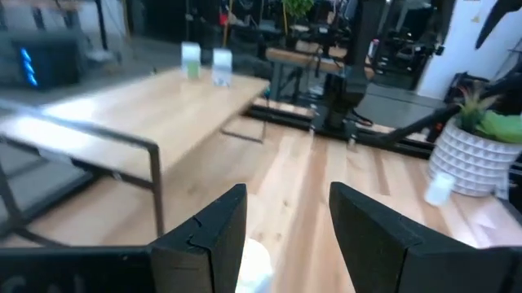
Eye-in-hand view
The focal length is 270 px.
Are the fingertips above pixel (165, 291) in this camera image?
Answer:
Yes.
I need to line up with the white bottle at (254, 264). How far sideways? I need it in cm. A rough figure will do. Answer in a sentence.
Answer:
The sideways correction needed to align the end effector with the white bottle at (254, 264) is 2 centimetres to the left.
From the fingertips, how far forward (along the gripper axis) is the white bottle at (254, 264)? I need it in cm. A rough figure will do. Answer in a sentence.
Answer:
The forward distance from the fingertips along the gripper's pointing direction to the white bottle at (254, 264) is 9 centimetres.
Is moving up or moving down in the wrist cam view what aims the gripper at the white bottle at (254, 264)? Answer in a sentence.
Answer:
Seen from the hand camera, aiming at the white bottle at (254, 264) calls for a shift down.
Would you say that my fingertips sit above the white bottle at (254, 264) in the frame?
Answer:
Yes.
